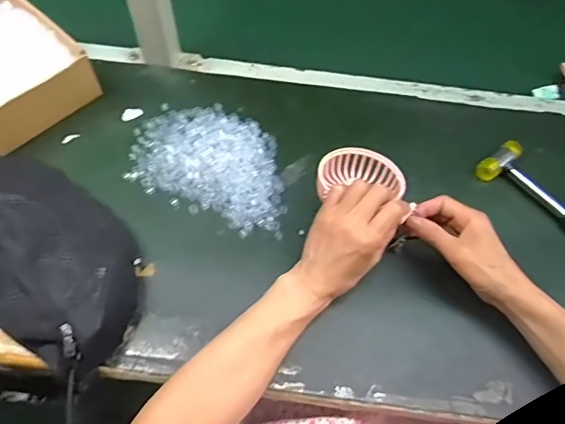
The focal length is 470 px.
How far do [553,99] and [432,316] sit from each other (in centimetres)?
38.4

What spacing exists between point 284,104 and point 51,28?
0.988 ft

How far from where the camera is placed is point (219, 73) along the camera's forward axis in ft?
2.10

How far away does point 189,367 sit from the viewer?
0.41 m

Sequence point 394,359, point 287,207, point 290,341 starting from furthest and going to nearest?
1. point 287,207
2. point 394,359
3. point 290,341

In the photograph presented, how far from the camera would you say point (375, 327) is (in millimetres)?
493

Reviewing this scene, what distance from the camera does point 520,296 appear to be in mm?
434

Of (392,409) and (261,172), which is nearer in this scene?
(392,409)

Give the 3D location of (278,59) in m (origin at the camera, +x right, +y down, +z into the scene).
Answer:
(-0.008, -0.367, 1.119)

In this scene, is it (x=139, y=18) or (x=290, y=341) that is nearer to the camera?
(x=290, y=341)

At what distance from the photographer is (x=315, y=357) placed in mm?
479

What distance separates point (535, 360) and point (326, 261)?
232 millimetres

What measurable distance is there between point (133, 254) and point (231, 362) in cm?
16.5

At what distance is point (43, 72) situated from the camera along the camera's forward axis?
0.54 metres

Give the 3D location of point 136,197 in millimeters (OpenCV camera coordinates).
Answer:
(-168, -17, 540)

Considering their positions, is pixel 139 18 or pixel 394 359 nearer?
pixel 394 359

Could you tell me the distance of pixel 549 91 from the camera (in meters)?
0.66

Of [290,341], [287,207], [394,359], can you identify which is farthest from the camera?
[287,207]

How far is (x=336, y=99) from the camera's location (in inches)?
24.13

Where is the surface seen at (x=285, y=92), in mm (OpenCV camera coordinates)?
(4, -159, 614)

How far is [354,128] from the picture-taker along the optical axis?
59.9cm

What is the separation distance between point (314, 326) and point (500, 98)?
1.386 ft

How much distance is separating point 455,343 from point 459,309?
0.04m
